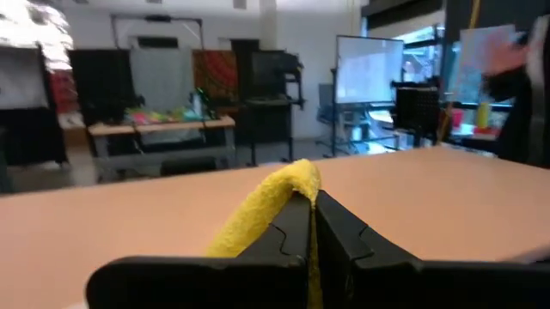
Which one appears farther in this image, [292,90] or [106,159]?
[292,90]

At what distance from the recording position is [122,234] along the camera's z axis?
59.0 centimetres

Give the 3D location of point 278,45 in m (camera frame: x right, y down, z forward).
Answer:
(0.006, -1.595, 3.938)

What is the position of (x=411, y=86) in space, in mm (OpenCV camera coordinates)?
(1079, -575, 2233)

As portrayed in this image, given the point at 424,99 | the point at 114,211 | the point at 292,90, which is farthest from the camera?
the point at 292,90

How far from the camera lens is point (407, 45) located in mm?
3869

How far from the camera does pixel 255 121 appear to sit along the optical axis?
10.631 ft

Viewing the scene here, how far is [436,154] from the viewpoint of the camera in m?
1.179

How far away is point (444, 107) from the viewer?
2.067 m

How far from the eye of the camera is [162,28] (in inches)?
115.63

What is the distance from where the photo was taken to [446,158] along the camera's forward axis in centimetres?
112.1

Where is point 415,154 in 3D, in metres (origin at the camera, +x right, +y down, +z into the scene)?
(0.585, -0.011, 1.175)

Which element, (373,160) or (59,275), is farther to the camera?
(373,160)

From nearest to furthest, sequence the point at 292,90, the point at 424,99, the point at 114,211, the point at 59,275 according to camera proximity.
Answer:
the point at 59,275
the point at 114,211
the point at 424,99
the point at 292,90

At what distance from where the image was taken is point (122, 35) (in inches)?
111.71

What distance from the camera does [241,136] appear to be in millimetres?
3199

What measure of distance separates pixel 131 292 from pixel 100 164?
3.064 meters

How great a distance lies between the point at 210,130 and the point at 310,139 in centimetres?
198.2

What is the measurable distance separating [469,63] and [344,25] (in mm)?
2043

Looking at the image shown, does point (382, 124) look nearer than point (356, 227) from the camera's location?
No

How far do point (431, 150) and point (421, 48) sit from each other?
310.6 cm

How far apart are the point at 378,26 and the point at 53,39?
424.5 cm

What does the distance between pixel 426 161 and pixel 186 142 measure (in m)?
2.249
